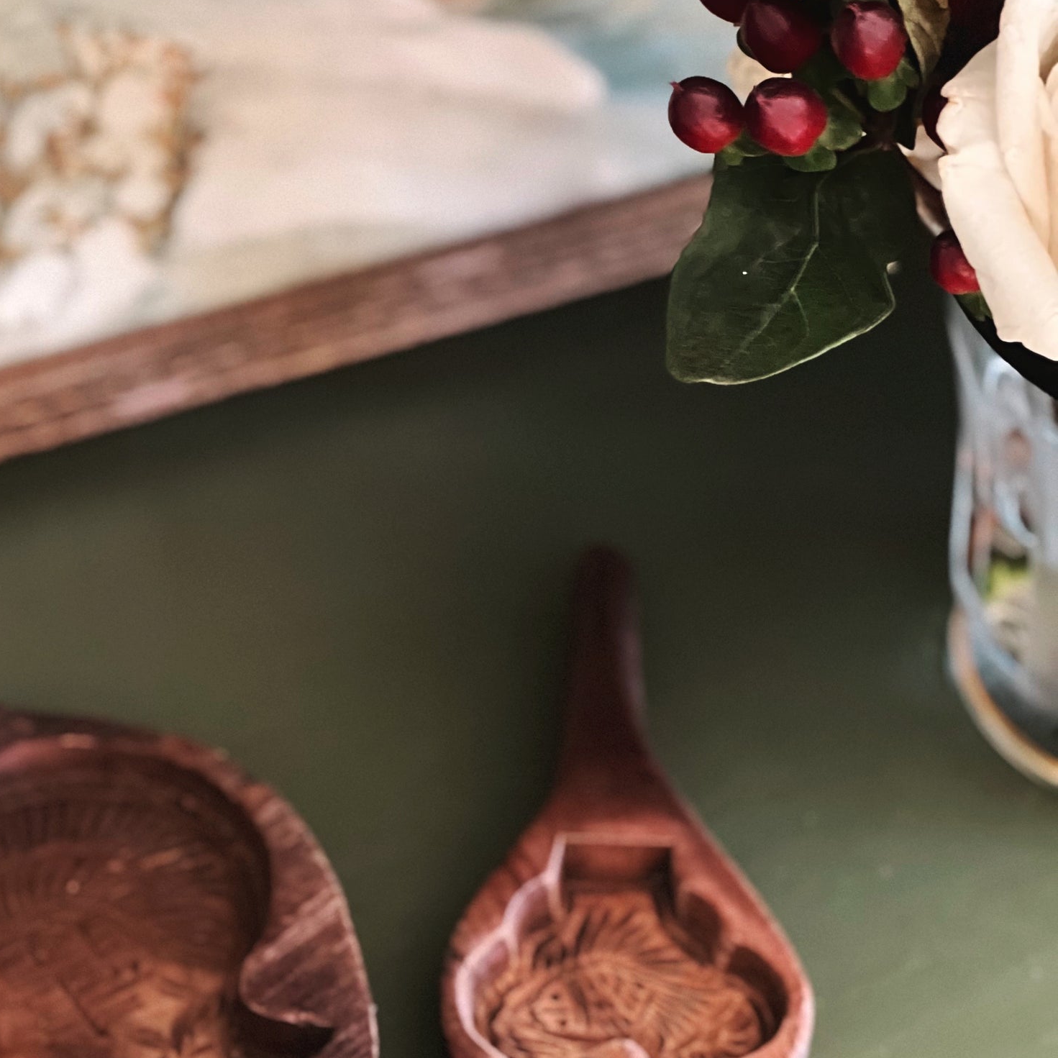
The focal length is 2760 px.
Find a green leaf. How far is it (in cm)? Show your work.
Location: (788, 266)
Opposite edges: (669, 363), (908, 169)
Apparent size = √((908 − 669)² + (363 − 169)²) = 308 px
True size ≈ 7.0 cm
Depth = focal length × true size / apparent size = 2760 × 7.0 / 308 = 62.7 cm
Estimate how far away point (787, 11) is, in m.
0.600
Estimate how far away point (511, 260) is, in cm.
90.1
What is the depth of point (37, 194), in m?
0.836
